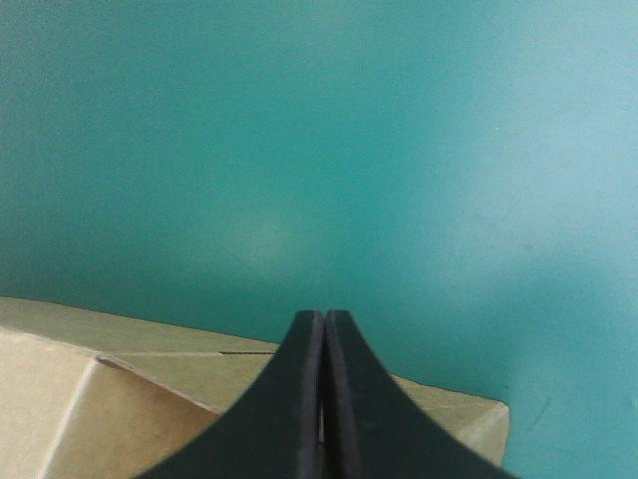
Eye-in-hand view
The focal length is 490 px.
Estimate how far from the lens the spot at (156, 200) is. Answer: 38.8 centimetres
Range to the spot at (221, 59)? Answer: 36.8 centimetres
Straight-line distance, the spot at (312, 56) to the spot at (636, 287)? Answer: 23.2 centimetres
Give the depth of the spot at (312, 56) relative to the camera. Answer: 33.4 centimetres
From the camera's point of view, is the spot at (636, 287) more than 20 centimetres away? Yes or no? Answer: yes
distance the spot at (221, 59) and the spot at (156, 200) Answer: 12.0 centimetres
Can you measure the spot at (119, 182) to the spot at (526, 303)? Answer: 31.9 centimetres
